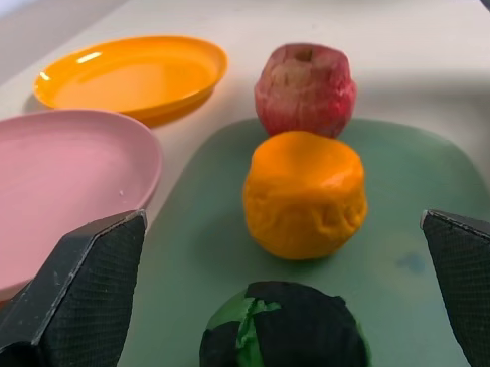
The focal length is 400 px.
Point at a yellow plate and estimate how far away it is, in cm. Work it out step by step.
Position in the image: (133, 74)
Opposite edges: (34, 80), (219, 80)
Size in the image = 219 - 34 = 185 px
Actual size ≈ 19.2 cm
Depth = focal length × actual size / size in the image = 400 × 19.2 / 185 = 41.5 cm
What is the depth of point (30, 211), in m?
0.27
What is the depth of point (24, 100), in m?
0.42
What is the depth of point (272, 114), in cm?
27.7
